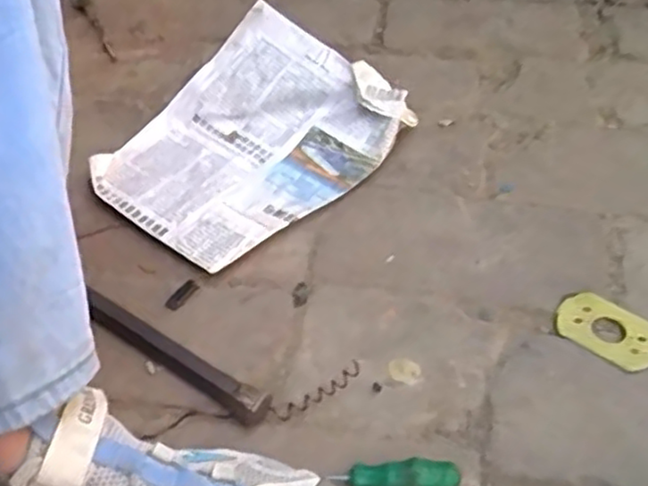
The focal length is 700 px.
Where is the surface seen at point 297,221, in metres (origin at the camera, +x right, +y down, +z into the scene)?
(-0.023, -0.019, 0.615)

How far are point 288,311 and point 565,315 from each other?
211 mm

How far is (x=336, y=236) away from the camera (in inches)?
23.64

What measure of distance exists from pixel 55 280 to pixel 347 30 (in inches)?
22.93

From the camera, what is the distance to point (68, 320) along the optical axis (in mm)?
371

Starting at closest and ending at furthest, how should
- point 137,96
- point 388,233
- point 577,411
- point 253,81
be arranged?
point 577,411 → point 388,233 → point 253,81 → point 137,96

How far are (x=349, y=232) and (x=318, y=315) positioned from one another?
0.087 meters

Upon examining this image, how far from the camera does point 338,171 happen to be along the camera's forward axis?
657 millimetres

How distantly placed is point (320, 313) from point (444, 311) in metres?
0.096

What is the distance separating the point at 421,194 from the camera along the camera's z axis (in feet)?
2.094

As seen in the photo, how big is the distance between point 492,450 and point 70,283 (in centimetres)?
29.3

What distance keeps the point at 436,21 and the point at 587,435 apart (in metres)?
0.540

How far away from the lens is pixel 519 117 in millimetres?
694

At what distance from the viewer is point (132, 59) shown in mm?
818

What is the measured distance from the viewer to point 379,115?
66.6 centimetres

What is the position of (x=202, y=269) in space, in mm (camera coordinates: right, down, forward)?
(-102, 22, 582)

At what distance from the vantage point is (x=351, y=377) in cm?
50.0

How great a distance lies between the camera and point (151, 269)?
0.592 meters

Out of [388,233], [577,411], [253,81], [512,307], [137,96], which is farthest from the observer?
[137,96]

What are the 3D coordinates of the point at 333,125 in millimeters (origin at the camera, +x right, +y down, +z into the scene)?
(9, -115, 682)

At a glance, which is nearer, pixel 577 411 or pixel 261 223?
pixel 577 411

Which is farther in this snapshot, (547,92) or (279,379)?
(547,92)

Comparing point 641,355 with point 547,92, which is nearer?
point 641,355
